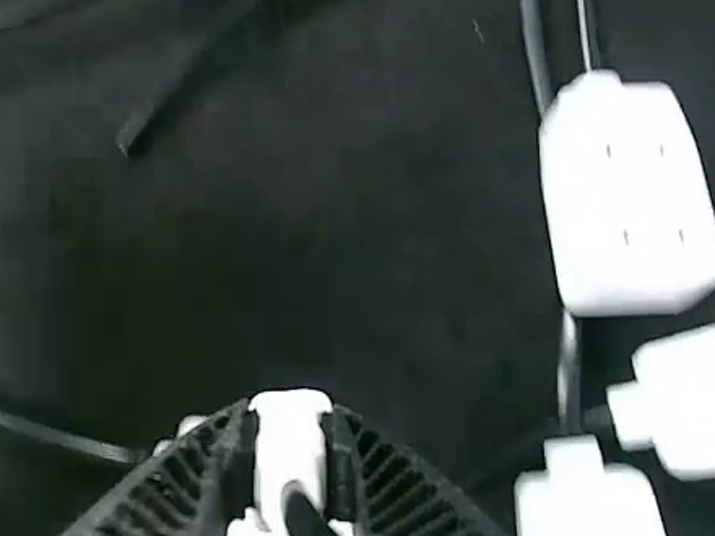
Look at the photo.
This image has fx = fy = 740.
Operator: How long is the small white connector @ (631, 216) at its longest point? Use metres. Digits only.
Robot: 0.058
